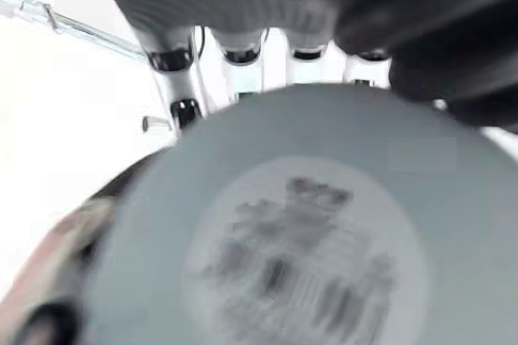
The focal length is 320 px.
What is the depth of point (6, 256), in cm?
50.5
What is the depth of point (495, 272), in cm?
5.3
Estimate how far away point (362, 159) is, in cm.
6.3
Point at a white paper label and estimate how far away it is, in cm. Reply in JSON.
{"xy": [305, 279], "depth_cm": 5.7}
